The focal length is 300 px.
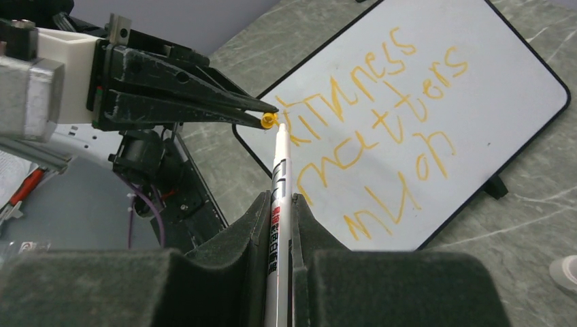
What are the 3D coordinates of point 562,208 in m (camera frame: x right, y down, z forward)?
(0.363, 0.063, 0.395)

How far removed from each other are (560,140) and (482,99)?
133 mm

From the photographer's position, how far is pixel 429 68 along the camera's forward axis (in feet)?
1.381

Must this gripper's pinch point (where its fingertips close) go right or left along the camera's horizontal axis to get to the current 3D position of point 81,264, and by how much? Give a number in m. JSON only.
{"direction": "left", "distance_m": 0.018}

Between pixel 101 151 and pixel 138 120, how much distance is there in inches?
12.51

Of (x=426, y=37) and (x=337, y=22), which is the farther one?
(x=337, y=22)

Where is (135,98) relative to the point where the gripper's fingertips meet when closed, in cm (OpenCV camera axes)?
(-10.4, -6.3, 5.5)

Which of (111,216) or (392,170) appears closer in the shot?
(392,170)

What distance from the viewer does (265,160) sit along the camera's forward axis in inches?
15.37

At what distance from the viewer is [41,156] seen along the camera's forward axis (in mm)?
683

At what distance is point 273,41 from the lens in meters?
0.702

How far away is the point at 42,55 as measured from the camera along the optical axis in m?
0.166

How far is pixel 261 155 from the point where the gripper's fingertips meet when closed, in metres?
0.246

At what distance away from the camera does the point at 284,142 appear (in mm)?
165

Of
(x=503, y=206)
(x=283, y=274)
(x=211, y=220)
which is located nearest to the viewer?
(x=283, y=274)

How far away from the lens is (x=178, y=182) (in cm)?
59.0

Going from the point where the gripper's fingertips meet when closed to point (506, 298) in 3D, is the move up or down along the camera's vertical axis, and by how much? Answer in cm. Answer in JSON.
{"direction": "down", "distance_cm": 15.5}

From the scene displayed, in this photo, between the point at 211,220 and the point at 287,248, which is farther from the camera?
the point at 211,220

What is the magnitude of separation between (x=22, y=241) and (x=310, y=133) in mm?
743

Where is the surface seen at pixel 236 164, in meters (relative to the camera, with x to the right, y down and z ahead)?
(-0.114, 0.005, 0.589)

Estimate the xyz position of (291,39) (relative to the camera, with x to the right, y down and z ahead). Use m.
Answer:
(-0.005, -0.287, 0.688)

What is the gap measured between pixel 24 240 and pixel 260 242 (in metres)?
0.863

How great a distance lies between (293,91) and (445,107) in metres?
0.216

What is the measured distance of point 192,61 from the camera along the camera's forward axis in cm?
25.7

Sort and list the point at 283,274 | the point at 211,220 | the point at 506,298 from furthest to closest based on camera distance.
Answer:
the point at 211,220, the point at 506,298, the point at 283,274

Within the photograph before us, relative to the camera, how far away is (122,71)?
0.628 ft

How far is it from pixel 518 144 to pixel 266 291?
46.6 centimetres
